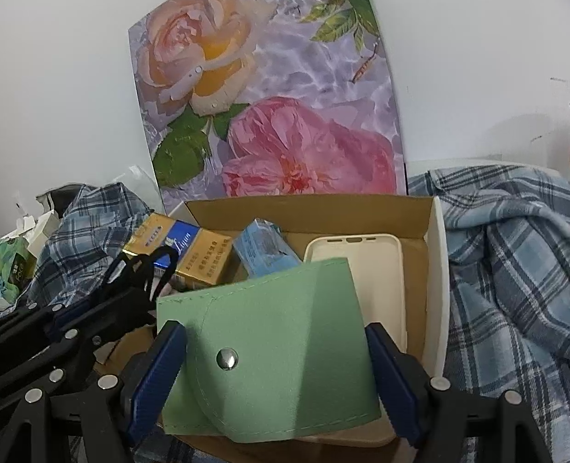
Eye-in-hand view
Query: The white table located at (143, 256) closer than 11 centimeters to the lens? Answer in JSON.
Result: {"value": null}
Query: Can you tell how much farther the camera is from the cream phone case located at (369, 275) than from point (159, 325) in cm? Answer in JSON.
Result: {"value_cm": 6.7}
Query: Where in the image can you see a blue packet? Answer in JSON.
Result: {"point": [265, 247]}
